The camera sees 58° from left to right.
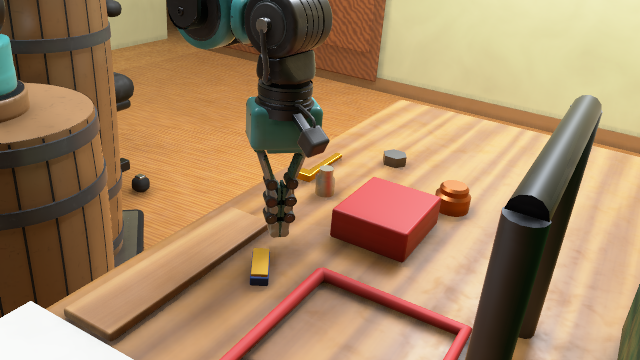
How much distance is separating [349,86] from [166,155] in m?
1.656

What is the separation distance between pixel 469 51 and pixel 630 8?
89.0 cm

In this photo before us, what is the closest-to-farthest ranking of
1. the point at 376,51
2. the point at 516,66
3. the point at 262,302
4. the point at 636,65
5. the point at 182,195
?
the point at 262,302
the point at 182,195
the point at 636,65
the point at 516,66
the point at 376,51

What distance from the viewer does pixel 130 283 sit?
64.5 cm

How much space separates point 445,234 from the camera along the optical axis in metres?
0.820

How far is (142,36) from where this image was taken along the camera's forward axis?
4.615 m

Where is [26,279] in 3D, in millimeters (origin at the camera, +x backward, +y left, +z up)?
(-1092, 555, -188)

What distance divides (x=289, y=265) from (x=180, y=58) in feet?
12.716

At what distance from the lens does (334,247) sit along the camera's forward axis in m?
0.767

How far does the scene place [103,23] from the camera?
4.731 feet

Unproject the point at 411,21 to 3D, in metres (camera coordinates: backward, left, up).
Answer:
(-3.687, -0.584, 1.012)

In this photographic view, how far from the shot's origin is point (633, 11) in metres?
3.056

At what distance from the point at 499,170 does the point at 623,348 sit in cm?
50.9

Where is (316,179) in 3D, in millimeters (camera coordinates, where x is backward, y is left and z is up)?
(-892, 5, 1)

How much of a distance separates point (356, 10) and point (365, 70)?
399 mm

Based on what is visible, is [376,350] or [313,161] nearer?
[376,350]

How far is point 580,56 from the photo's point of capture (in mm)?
3260

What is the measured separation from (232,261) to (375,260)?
0.183m

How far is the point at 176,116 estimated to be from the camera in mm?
3228

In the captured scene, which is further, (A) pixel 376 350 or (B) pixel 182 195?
(B) pixel 182 195

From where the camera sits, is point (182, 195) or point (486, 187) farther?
point (182, 195)

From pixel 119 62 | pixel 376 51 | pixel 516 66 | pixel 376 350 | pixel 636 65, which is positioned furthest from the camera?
pixel 119 62

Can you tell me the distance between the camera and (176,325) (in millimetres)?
607
